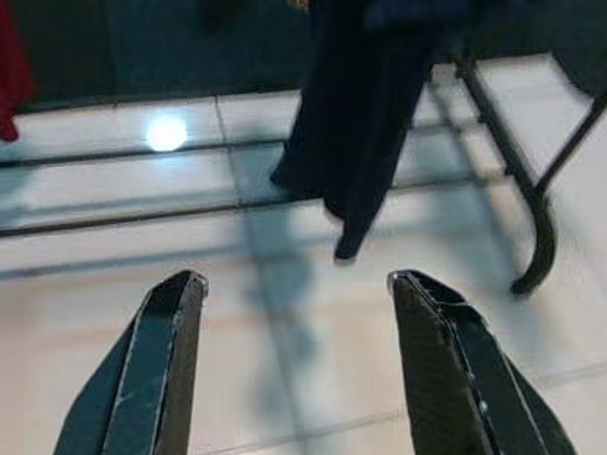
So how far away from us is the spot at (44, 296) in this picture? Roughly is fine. about 83 cm
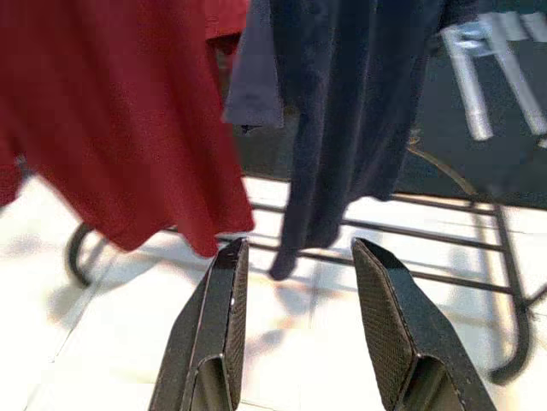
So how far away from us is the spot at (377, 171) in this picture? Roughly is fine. about 57 cm
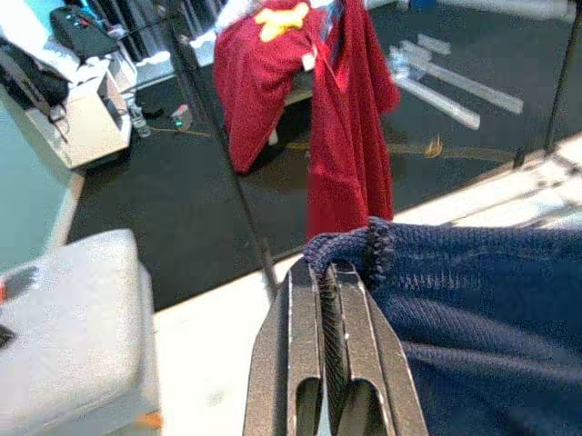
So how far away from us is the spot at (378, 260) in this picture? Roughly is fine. about 10 cm
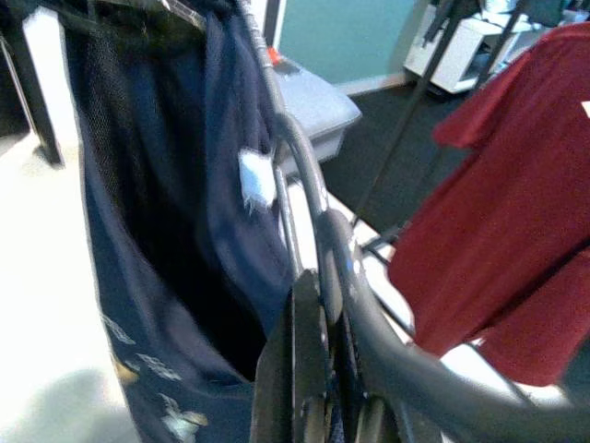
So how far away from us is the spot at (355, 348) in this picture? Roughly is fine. about 7 cm
